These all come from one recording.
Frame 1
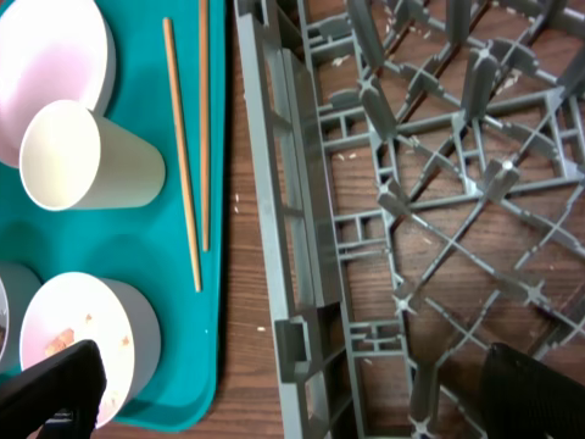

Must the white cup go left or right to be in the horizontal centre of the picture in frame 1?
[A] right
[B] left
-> A
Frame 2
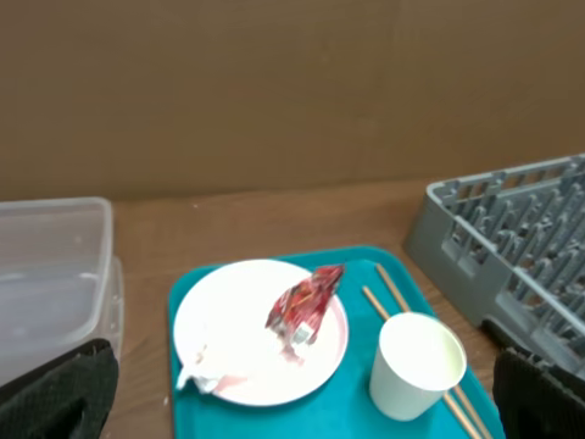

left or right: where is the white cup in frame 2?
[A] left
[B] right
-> B
